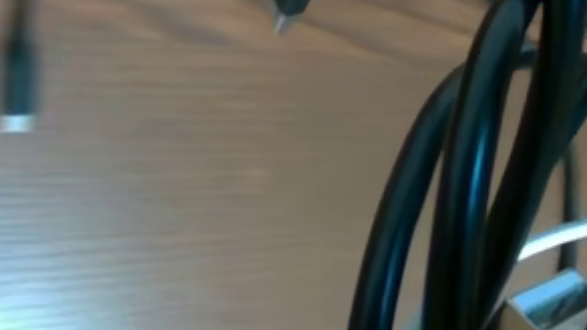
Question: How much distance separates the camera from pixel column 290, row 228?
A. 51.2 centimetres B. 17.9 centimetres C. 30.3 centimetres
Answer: C.

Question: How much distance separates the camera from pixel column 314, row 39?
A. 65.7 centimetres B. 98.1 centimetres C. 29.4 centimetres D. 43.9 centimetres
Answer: C.

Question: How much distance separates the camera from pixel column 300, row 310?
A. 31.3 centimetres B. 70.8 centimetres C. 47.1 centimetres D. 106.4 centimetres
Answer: A.

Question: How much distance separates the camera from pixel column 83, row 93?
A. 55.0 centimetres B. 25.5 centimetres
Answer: B.

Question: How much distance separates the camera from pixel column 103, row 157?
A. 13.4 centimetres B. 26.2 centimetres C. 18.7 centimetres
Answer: B.

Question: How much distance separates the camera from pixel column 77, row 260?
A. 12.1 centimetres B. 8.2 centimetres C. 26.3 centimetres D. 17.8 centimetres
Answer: C.

